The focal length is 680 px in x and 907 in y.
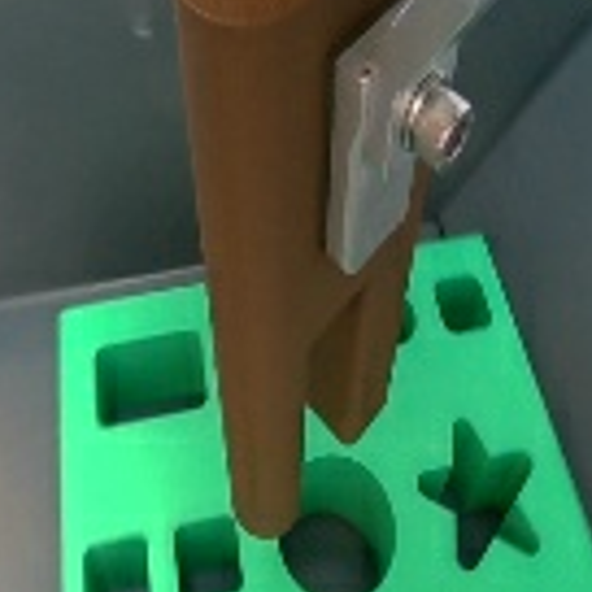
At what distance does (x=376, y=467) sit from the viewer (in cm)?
31.3

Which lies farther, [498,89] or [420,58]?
[498,89]

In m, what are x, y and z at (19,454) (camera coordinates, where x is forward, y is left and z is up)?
(0.358, 0.148, -0.064)

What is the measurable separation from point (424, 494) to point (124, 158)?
21.0 centimetres

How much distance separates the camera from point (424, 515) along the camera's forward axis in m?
0.30

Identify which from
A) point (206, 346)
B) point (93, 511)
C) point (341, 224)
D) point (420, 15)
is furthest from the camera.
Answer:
point (206, 346)

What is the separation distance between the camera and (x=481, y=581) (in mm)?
292

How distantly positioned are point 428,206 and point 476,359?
12.1 cm

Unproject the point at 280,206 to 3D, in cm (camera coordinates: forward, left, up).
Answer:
(13.3, 0.3, 1.3)

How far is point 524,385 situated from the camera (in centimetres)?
33.8

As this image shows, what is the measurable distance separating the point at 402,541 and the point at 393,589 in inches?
0.66

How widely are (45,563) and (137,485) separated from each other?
0.07m

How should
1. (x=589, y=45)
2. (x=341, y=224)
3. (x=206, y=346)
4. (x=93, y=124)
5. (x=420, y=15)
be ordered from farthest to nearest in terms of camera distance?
(x=589, y=45)
(x=93, y=124)
(x=206, y=346)
(x=341, y=224)
(x=420, y=15)

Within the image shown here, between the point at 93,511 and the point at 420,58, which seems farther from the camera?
the point at 93,511

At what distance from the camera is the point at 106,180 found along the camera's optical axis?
1.251 feet

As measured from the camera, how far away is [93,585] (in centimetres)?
30.1

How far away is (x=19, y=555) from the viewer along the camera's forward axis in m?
0.33

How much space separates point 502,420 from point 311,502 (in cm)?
9.8

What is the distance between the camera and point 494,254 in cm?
40.9

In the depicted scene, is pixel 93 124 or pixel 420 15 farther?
pixel 93 124

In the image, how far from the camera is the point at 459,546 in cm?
34.8

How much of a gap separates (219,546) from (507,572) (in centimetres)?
12.9

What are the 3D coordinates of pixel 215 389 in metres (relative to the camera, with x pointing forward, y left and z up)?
(0.325, 0.039, -0.034)
